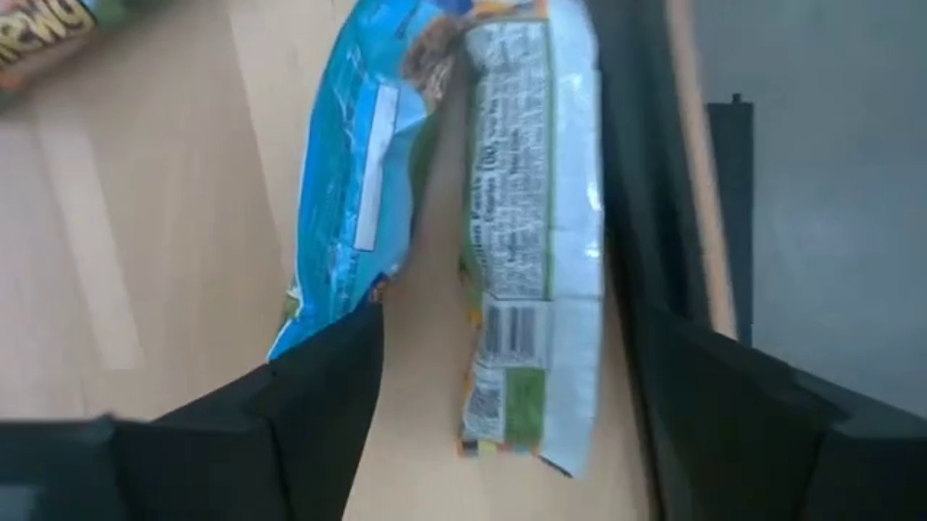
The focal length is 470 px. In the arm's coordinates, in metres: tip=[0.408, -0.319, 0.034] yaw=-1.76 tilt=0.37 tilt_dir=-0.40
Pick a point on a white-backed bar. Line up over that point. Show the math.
White-backed bar: pixel (529, 230)
Where the gripper would land: (499, 330)
Gap right in the image ≈ 0.008 m
Gap up in the image ≈ 0.026 m
Image right, in the arm's axes = (cos(yaw), sin(yaw)) = (cos(-1.76), sin(-1.76)) = (-0.188, -0.982)
Image up, in the arm's axes = (-sin(yaw), cos(yaw)) = (0.982, -0.188)
Move = gap right · image right + gap up · image up = 0.008 · (-0.188, -0.982) + 0.026 · (0.982, -0.188) = (0.024, -0.013) m
New position = tip + move = (0.408, -0.319) + (0.024, -0.013) = (0.432, -0.332) m
Distance to move = √(0.024² + (-0.013)²) = 0.027 m
Lined up already (within 0.02 m)? 0.027 ≥ 0.02, so no
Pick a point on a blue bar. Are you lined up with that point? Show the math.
Blue bar: pixel (355, 159)
Where the gripper would land: (499, 330)
Gap right in the image ≈ -0.037 m
Gap up in the image ≈ 0.043 m
Image right, in the arm's axes = (cos(yaw), sin(yaw)) = (cos(-1.76), sin(-1.76)) = (-0.188, -0.982)
Image up, in the arm's axes = (-sin(yaw), cos(yaw)) = (0.982, -0.188)
Move = gap right · image right + gap up · image up = -0.037 · (-0.188, -0.982) + 0.043 · (0.982, -0.188) = (0.049, 0.028) m
New position = tip + move = (0.408, -0.319) + (0.049, 0.028) = (0.457, -0.291) m
Distance to move = √(0.049² + 0.028²) = 0.056 m
Lined up (within 0.02 m)? 0.056 ≥ 0.02, so no
